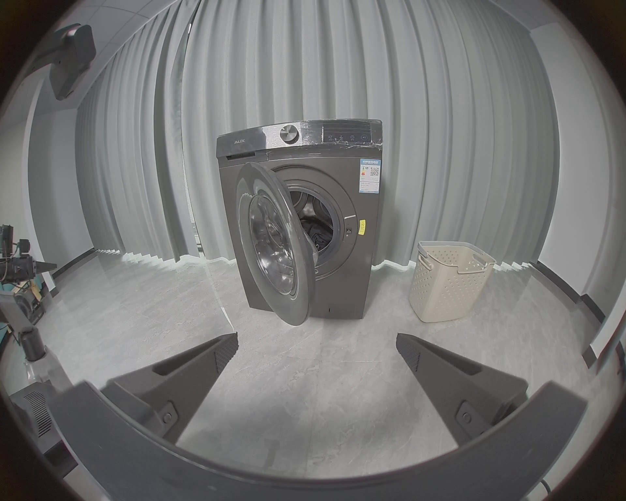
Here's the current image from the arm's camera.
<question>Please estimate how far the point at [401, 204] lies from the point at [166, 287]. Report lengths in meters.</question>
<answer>around 1.833 m</answer>
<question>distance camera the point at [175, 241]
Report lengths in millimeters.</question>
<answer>around 1249 mm</answer>
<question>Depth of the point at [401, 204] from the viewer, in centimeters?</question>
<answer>around 106.3 cm</answer>
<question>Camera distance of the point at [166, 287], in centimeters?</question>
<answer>around 103.5 cm</answer>
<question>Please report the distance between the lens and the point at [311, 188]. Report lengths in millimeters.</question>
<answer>around 560 mm</answer>
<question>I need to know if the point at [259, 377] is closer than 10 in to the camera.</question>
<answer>no</answer>
